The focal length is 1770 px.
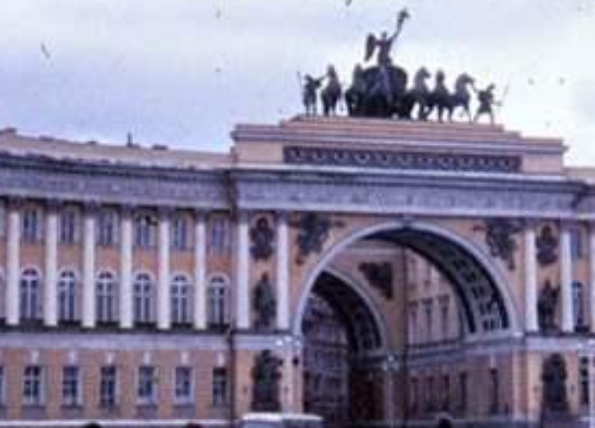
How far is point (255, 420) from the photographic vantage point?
233 feet

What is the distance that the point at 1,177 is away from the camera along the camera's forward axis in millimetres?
80363

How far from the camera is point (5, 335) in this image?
80.1 metres

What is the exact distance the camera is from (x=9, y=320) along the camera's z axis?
263ft

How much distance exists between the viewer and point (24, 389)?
264 feet

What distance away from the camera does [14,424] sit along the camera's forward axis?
261 feet

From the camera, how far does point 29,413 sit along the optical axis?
3166 inches
